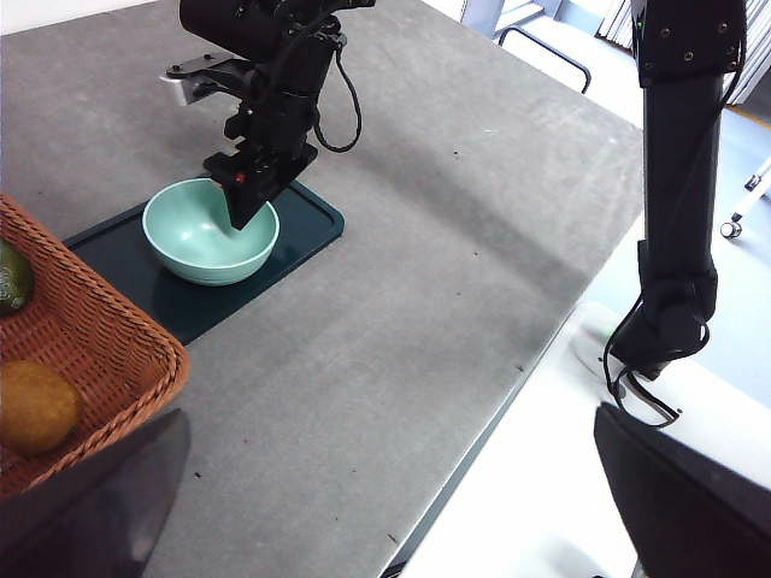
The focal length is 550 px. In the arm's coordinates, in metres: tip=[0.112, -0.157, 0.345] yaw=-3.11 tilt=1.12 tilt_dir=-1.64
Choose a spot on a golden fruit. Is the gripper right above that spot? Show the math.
Golden fruit: pixel (37, 406)
Spot straight below the gripper: below the picture
Offset right in the picture ≈ -0.202 m
Offset up in the picture ≈ 0.139 m
Picture right, in the arm's axes = (cos(yaw), sin(yaw)) = (cos(-3.11), sin(-3.11)) = (-1.000, -0.032)
Picture up, in the arm's axes = (-sin(yaw), cos(yaw)) = (0.032, -1.000)
Move = offset right * picture right + offset up * picture up = -0.202 * (-1.000, -0.032) + 0.139 * (0.032, -1.000) = (0.206, -0.133) m
Target = tip + move = (0.112, -0.157) + (0.206, -0.133) = (0.318, -0.290) m
Length of the move = sqrt(0.206^2 + (-0.133)^2) = 0.245 m
Lined up (within 0.02 m)? 0.245 >= 0.02, so no
